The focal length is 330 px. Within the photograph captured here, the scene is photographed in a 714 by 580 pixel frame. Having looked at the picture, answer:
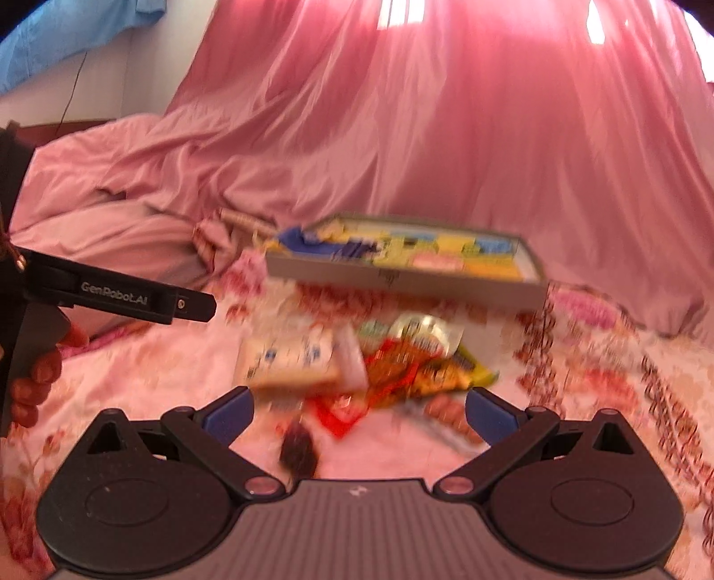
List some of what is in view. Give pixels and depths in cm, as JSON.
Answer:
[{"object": "rumpled pink quilt", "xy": [133, 188], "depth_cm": 51.5}, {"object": "shallow grey box", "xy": [401, 280], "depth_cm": 36.5}, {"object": "pink curtain", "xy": [491, 133], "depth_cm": 56.5}]

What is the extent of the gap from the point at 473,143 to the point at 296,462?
2.017 feet

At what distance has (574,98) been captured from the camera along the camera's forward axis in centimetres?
48.4

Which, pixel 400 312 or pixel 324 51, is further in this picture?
pixel 324 51

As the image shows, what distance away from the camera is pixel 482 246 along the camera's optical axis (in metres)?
0.538

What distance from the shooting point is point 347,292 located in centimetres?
44.7

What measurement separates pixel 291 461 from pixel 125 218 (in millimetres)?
528

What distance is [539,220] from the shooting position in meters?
0.578

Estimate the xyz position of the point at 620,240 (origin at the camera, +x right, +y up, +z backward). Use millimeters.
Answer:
(521, 139, -498)

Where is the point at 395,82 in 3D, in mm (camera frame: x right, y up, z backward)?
(76, 483, -579)

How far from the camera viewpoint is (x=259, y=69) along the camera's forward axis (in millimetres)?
741

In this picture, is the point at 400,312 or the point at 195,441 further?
the point at 400,312

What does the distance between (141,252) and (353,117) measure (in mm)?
540

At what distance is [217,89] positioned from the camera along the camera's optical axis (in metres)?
0.769

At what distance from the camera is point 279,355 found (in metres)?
0.326

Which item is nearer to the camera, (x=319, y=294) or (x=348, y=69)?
(x=319, y=294)

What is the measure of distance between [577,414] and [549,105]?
2.032 ft

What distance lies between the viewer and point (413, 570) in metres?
0.037
